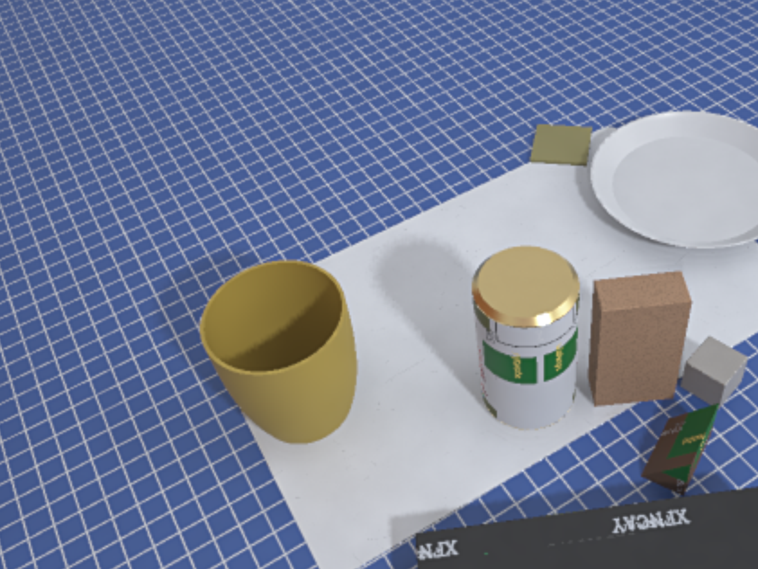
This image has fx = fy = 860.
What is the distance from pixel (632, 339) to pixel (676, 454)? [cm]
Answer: 7.8 centimetres.
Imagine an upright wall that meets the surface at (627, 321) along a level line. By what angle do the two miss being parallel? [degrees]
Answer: 0 deg.
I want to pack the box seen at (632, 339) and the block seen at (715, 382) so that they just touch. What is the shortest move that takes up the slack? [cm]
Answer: 0.7 centimetres.
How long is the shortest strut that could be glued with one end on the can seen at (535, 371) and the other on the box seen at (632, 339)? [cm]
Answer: 1.1 centimetres.
